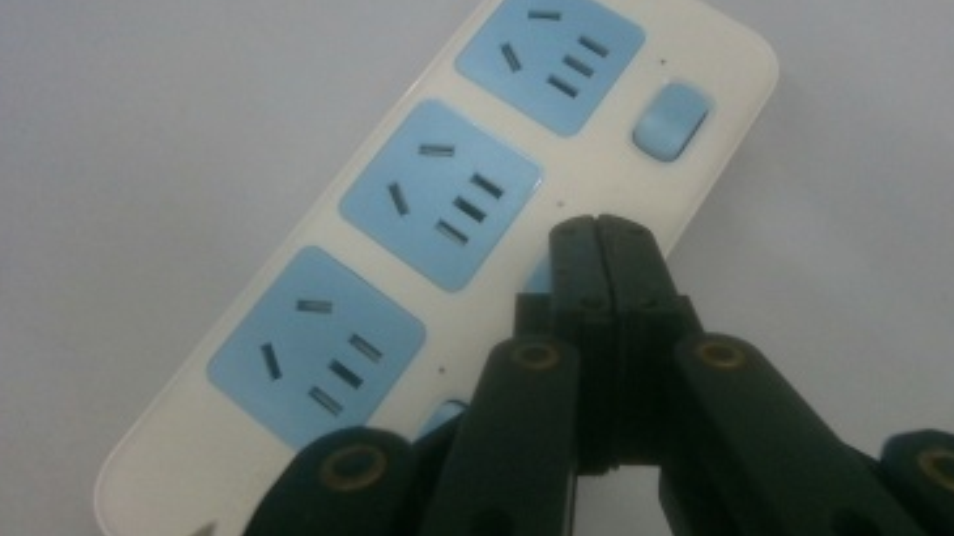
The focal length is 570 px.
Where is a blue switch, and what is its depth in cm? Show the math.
Location: (675, 113)
Edges: (648, 154), (692, 89)
Apparent span = sqrt((692 - 648)^2 + (154 - 89)^2) = 78 px
Actual span: about 1.8 cm
Distance from the camera = focal length * actual span / apparent span = 570 * 1.8 / 78 = 13.2 cm
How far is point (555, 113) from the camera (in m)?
0.124
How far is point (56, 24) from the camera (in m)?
0.159
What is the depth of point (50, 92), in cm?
15.5
